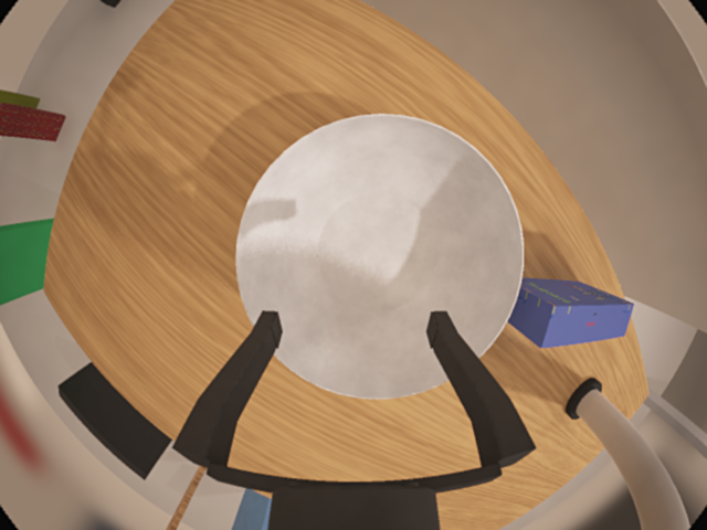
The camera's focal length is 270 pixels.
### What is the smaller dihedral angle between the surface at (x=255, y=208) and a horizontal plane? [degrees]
83

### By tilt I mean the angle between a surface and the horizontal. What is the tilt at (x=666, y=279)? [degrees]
90

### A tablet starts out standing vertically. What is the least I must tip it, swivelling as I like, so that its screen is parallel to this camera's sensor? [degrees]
78

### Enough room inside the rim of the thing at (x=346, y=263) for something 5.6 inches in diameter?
Yes.

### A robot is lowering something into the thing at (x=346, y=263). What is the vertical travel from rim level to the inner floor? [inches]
3.2

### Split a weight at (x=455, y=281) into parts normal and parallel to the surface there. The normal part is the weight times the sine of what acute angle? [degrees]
49

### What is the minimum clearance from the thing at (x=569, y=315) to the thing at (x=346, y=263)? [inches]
1.1

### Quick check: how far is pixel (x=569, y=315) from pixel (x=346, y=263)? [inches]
9.0

